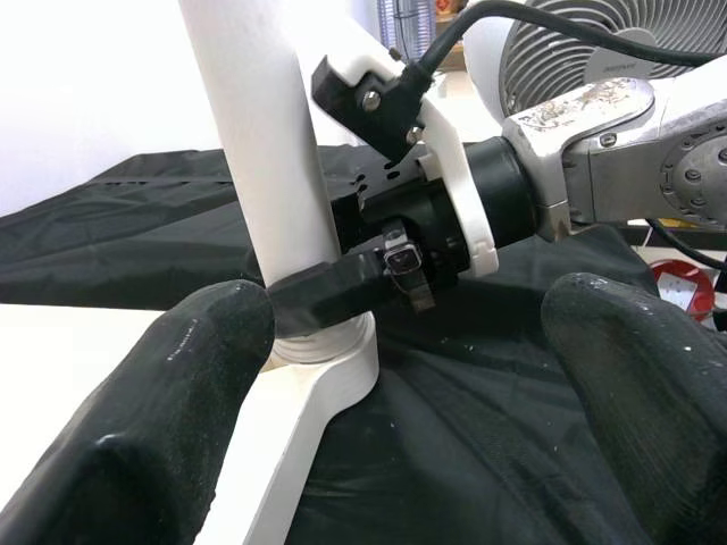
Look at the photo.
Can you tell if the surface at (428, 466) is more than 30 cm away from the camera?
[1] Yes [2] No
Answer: [2] No
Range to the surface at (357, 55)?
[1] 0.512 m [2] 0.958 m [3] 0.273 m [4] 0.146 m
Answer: [4] 0.146 m
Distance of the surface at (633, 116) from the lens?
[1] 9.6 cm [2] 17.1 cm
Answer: [2] 17.1 cm
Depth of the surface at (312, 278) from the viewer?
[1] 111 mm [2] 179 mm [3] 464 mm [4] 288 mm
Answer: [2] 179 mm
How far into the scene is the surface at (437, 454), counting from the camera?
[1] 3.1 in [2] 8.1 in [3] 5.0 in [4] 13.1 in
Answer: [2] 8.1 in
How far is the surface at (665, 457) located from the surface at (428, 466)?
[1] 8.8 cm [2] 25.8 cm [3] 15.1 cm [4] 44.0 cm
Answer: [3] 15.1 cm
